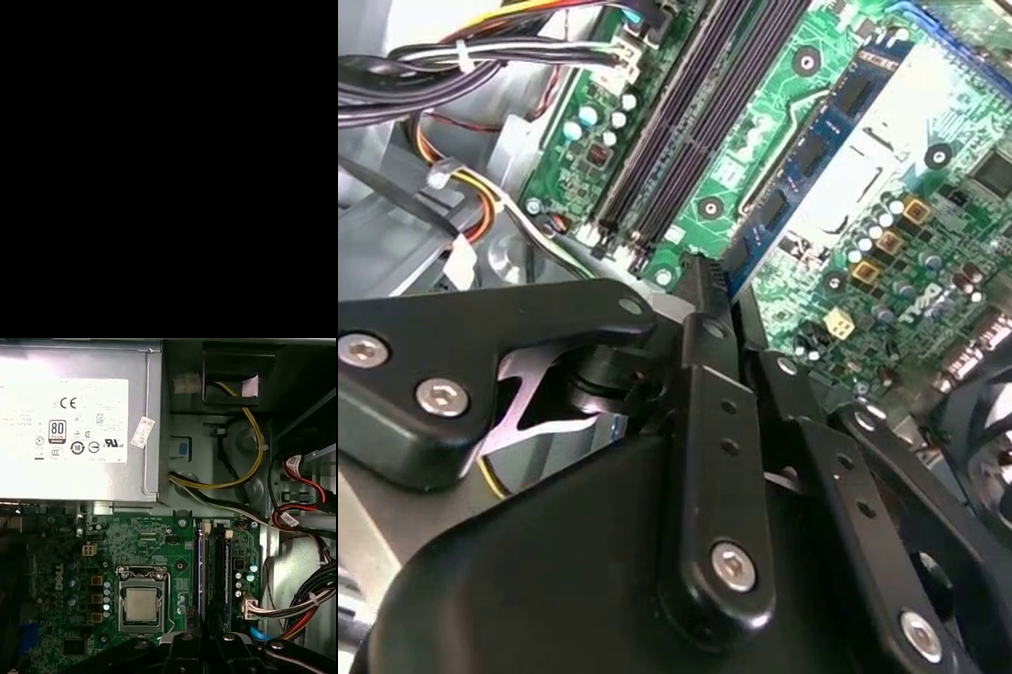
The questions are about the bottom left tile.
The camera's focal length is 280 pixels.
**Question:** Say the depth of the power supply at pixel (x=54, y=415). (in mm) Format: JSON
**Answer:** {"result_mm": 143}

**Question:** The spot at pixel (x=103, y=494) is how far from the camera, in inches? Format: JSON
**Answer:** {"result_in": 5.5}

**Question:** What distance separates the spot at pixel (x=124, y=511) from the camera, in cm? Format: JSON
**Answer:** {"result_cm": 28.7}

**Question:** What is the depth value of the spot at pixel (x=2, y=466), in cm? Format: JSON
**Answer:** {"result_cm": 14.3}

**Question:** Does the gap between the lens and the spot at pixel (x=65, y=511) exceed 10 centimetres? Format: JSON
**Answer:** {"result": true}

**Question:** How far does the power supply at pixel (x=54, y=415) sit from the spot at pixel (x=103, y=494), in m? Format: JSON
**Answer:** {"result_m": 0.047}

